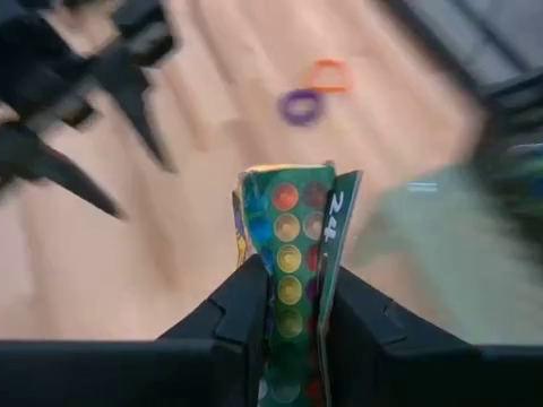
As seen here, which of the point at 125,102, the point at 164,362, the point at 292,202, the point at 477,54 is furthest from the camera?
the point at 477,54

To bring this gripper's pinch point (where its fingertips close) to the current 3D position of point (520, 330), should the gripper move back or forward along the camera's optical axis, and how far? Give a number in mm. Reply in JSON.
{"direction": "forward", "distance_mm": 81}

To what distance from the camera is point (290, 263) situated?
0.091 metres

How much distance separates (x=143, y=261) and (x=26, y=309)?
0.122m

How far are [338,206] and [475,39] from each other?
49.5cm

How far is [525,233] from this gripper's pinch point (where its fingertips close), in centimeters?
16.8

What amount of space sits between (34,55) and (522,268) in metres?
0.310

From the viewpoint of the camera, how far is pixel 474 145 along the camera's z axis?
0.412 meters

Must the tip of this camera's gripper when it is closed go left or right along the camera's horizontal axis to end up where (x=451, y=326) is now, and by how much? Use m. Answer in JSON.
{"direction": "right", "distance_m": 0.087}

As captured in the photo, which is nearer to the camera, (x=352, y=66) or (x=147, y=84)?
(x=147, y=84)

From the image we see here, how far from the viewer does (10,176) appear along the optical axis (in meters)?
0.241

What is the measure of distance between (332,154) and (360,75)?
0.121m

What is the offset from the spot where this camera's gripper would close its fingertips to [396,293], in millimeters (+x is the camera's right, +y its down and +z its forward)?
(111, 66, 240)

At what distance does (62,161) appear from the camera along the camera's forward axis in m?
0.229

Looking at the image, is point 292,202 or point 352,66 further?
point 352,66

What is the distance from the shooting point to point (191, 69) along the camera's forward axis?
47.1cm

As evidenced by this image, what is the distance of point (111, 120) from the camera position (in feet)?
1.453

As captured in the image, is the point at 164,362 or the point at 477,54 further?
the point at 477,54

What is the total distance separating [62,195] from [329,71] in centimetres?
35.0

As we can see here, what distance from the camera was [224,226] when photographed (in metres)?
0.382

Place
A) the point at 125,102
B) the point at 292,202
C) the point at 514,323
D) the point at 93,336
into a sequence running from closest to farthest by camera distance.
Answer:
the point at 292,202
the point at 514,323
the point at 125,102
the point at 93,336

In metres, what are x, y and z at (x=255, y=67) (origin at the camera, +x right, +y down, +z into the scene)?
(-0.021, -0.175, 0.469)

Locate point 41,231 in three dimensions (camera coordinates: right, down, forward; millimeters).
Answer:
(-249, 30, 386)

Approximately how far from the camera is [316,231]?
92 millimetres

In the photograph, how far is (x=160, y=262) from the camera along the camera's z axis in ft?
1.207

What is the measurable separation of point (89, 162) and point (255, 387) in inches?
16.12

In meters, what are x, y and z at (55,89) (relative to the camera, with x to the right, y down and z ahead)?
(-0.137, -0.072, 0.226)
